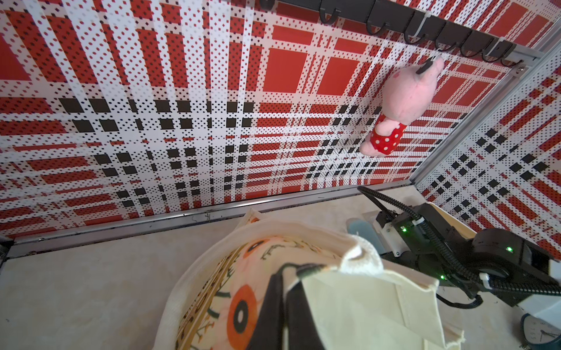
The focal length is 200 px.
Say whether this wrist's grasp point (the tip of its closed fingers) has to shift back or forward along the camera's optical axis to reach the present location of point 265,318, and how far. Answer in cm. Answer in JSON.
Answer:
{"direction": "back", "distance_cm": 2.9}

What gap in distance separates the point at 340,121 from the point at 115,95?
44.0cm

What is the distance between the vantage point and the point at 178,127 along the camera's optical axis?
35.6cm

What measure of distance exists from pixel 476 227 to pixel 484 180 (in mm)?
158

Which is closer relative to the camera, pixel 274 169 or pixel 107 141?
pixel 107 141

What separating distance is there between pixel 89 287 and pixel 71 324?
52 millimetres

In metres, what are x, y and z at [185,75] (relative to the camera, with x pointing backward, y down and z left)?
(-0.296, -0.138, 0.147)

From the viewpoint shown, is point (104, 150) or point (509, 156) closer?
point (104, 150)

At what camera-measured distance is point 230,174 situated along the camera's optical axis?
1.643 feet

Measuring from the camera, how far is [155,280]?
0.390m

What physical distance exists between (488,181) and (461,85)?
1.069 ft

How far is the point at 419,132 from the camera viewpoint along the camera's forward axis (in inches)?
25.10

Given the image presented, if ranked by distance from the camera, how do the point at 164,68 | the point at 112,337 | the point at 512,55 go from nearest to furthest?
the point at 164,68
the point at 112,337
the point at 512,55

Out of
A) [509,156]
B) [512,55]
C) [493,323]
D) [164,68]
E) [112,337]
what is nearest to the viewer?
[164,68]

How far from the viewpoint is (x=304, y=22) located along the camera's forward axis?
0.974ft

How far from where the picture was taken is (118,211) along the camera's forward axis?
1.472 feet

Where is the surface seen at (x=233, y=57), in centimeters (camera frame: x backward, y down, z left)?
(-30.1, -16.5, 7.6)

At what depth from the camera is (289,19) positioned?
28.7cm

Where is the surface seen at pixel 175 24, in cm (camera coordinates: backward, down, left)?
(-24.9, -17.6, 13.6)

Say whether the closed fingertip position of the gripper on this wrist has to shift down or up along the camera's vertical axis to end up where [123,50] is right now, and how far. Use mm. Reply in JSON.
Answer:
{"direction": "up", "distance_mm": 197}

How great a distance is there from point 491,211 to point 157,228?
0.992m

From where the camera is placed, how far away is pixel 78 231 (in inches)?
16.84

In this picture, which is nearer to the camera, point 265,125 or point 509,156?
point 265,125

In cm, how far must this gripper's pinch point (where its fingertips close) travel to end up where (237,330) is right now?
3.2

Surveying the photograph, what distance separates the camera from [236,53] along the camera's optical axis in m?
0.298

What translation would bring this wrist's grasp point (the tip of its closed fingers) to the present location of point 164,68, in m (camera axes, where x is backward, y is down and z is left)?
(-0.185, -0.190, 0.169)

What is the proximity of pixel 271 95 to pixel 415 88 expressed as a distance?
263 millimetres
